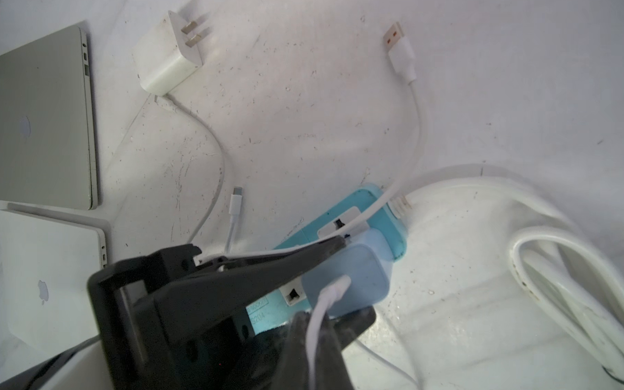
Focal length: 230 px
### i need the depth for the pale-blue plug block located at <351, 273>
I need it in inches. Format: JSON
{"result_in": 4.3}

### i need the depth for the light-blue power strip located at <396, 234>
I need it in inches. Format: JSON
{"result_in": 5.8}

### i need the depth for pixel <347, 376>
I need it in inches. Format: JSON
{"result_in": 2.5}

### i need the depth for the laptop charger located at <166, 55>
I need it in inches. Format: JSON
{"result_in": 8.2}

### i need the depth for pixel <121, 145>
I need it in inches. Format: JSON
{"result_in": 11.0}

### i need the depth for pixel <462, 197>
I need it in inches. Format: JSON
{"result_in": 6.1}

